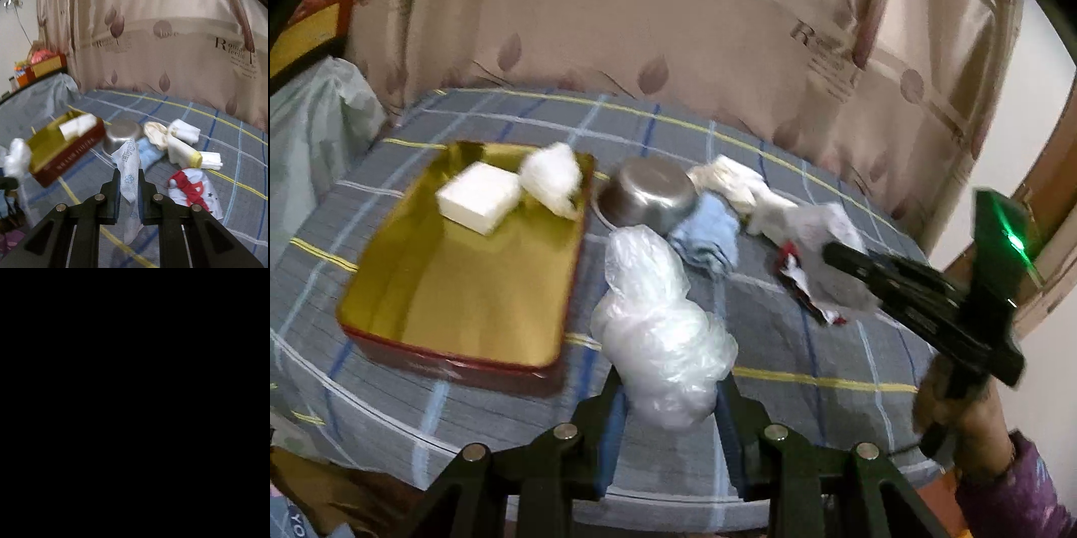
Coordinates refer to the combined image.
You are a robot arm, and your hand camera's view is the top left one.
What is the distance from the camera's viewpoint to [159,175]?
24.2 centimetres

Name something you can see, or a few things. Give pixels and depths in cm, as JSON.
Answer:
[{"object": "leaf-patterned curtain", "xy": [171, 51], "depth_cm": 38.8}, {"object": "blue towel", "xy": [150, 154], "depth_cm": 25.7}, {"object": "red-and-white cloth", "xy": [191, 187], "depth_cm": 17.9}, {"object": "white printed cloth", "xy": [129, 165], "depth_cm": 10.4}]

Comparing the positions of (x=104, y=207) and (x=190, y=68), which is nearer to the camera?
(x=104, y=207)

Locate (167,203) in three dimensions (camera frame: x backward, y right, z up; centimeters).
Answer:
(-7.0, 2.2, -4.3)

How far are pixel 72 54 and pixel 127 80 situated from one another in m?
0.405

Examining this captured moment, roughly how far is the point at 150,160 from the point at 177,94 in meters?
0.343

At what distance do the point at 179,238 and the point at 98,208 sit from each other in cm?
5.0

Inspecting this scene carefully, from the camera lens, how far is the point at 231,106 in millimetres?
346

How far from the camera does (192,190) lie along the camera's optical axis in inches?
6.93

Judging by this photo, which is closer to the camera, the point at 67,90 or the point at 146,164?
the point at 146,164

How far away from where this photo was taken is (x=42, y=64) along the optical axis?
0.671 metres

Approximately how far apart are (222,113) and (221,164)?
0.246 metres

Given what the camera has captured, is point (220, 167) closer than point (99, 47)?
Yes

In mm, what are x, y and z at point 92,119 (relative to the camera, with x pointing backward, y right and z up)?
(-337, -114, 41)

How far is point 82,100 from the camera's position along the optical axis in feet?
2.045

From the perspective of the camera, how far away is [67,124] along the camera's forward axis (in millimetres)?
377

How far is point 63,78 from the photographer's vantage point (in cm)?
85.1

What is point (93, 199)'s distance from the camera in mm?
70
